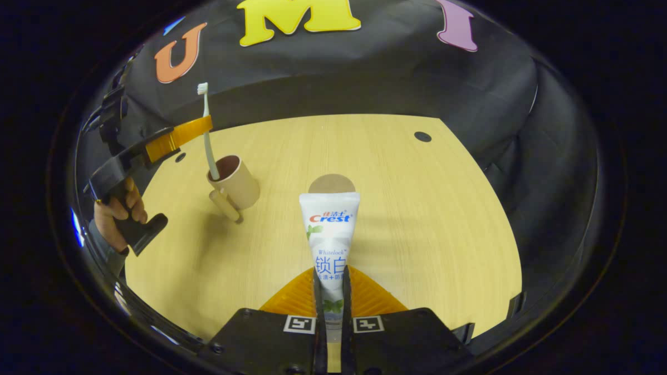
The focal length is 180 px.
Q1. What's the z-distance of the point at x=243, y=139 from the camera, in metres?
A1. Roughly 0.517 metres from the viewpoint.

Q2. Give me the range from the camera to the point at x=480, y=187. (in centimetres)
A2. About 31.3 centimetres from the camera.

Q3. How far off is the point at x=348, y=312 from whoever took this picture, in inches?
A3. It's about 3.0 inches away.

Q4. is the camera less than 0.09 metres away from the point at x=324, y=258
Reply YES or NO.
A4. NO

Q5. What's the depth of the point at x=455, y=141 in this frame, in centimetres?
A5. The camera is 43.5 centimetres from the point at x=455, y=141.

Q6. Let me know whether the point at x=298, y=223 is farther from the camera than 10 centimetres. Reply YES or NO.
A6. YES

